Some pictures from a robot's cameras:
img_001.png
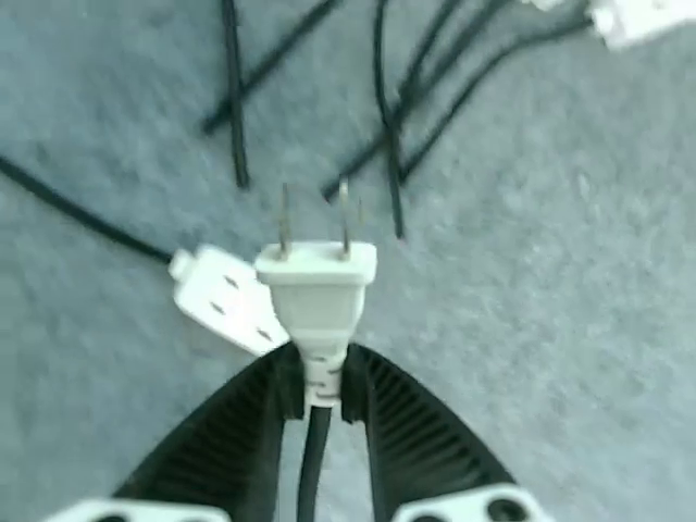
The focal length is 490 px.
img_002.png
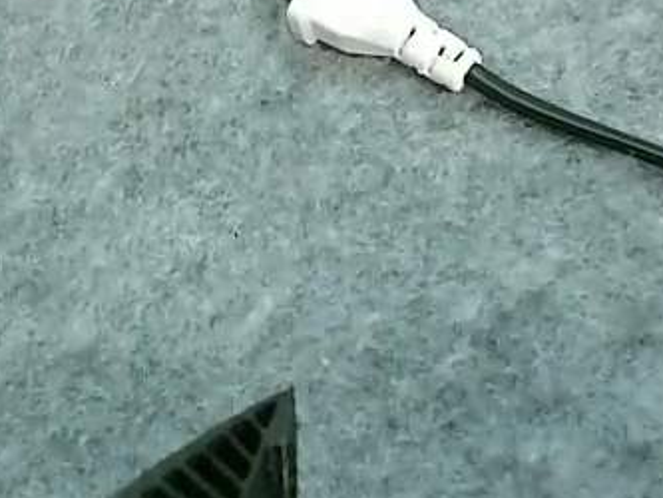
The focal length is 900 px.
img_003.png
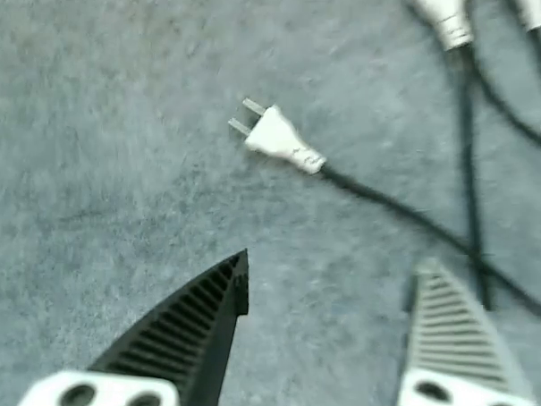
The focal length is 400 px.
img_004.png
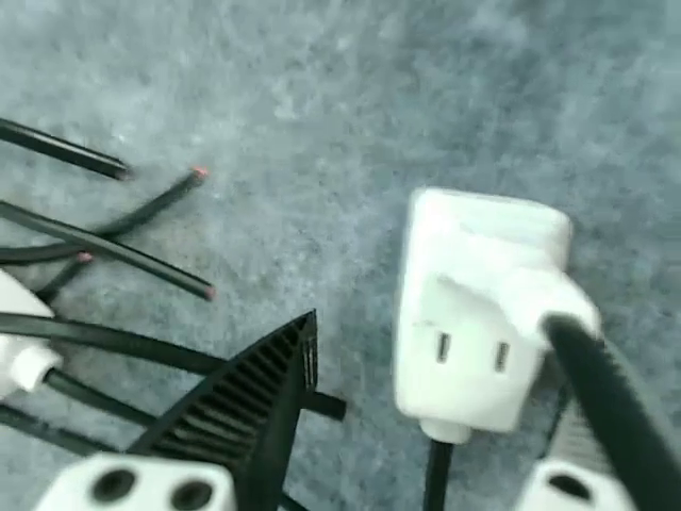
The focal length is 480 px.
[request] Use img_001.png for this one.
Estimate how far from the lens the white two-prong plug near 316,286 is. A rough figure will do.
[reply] The z-distance from the camera to the white two-prong plug near 316,286 is 11 cm.
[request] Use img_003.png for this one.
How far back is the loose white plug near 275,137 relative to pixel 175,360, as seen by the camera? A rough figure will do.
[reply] Subtracting the depth of pixel 175,360 from that of the loose white plug near 275,137 gives 12 cm.
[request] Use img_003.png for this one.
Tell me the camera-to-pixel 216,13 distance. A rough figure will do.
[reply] Pixel 216,13 appears at a camera distance of 23 cm.
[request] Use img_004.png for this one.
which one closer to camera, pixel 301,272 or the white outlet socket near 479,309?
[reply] Of pixel 301,272 and the white outlet socket near 479,309, the camera is closer to the white outlet socket near 479,309.
